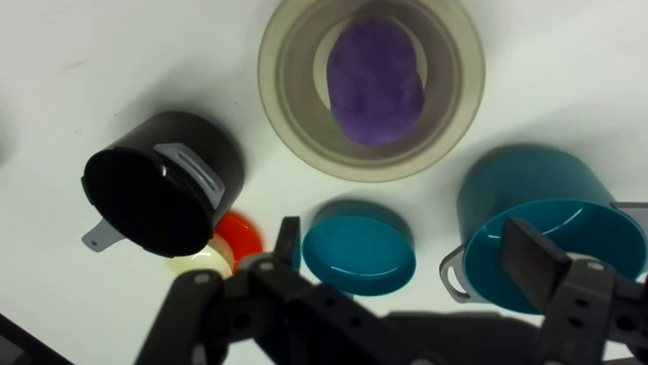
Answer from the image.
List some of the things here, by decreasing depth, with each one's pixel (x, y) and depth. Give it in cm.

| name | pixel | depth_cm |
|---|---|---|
| small blue cup | [359, 248] | 40.4 |
| beige bowl | [298, 40] | 26.3 |
| small blue cup | [554, 190] | 24.6 |

